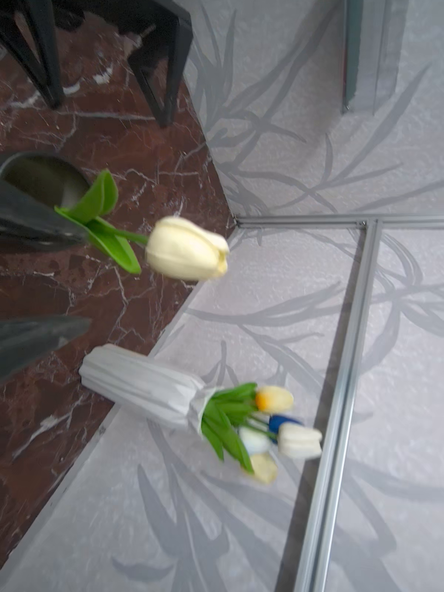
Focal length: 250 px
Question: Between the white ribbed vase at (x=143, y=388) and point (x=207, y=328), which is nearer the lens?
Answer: Between point (x=207, y=328) and the white ribbed vase at (x=143, y=388), the one that comes first in depth is the white ribbed vase at (x=143, y=388).

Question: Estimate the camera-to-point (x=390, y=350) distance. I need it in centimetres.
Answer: The depth of point (x=390, y=350) is 48.9 centimeters.

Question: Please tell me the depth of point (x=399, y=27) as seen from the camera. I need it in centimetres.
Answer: Point (x=399, y=27) appears at a camera distance of 41.5 centimeters.

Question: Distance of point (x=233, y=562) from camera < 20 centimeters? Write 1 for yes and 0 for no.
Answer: 0

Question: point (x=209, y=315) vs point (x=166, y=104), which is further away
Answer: Of point (x=209, y=315) and point (x=166, y=104), the more remote from the camera is point (x=209, y=315).

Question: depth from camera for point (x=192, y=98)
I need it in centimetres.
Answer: From the viewpoint of this photo, point (x=192, y=98) is 64.3 centimeters away.

